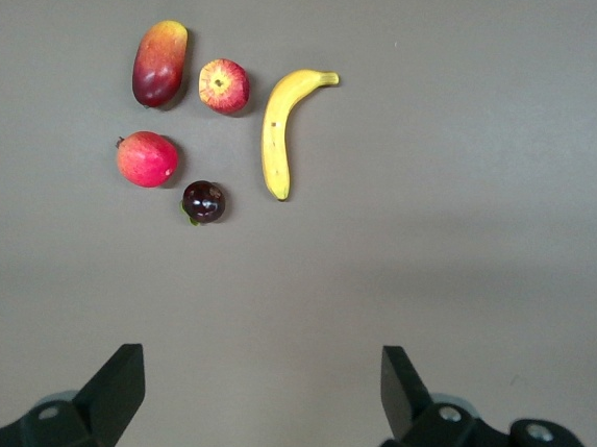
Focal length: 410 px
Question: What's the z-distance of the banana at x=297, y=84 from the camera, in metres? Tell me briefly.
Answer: The estimated depth of the banana at x=297, y=84 from the camera is 0.546 metres.

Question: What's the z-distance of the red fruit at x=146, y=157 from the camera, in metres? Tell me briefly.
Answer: The estimated depth of the red fruit at x=146, y=157 from the camera is 0.538 metres.

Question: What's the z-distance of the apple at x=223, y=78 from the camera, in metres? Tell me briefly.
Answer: The estimated depth of the apple at x=223, y=78 from the camera is 0.524 metres.

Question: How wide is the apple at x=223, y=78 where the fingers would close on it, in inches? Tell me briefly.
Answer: A grasp on the apple at x=223, y=78 requires a jaw opening of about 2.6 inches.

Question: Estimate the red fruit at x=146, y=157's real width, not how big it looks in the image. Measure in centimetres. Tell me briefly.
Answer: The red fruit at x=146, y=157 is roughly 7.9 centimetres across.

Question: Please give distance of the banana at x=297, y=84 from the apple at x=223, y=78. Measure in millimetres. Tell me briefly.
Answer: The apple at x=223, y=78 lies at a distance from the banana at x=297, y=84 of about 99 millimetres.

